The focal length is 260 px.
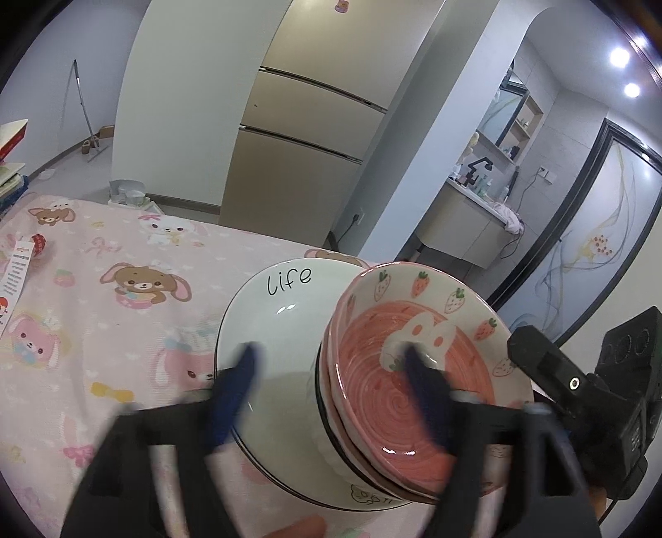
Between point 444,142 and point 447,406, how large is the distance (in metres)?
1.275

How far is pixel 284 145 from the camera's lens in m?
0.876

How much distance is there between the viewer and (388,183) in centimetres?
123.9

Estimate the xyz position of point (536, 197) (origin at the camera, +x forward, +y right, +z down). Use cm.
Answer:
(141.5, 159.0, -63.5)

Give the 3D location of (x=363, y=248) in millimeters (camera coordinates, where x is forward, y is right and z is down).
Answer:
(1402, 184, -171)

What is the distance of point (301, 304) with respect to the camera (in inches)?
8.36

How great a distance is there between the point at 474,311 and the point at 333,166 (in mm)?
964

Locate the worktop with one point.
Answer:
[103,310]

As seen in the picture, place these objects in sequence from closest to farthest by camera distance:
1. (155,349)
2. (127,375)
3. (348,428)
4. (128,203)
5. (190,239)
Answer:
(348,428)
(127,375)
(155,349)
(190,239)
(128,203)

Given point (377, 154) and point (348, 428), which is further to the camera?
point (377, 154)

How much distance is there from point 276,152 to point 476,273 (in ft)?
6.056

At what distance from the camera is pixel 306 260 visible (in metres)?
0.214

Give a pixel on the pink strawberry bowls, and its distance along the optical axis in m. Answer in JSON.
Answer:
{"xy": [376, 386], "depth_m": 0.132}

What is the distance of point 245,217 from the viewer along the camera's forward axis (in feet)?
3.491

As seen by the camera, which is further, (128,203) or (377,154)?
(377,154)

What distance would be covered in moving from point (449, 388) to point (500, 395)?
7.0 cm

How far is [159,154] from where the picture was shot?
1.170m

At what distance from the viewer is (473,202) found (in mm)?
1246

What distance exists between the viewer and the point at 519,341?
0.284 feet
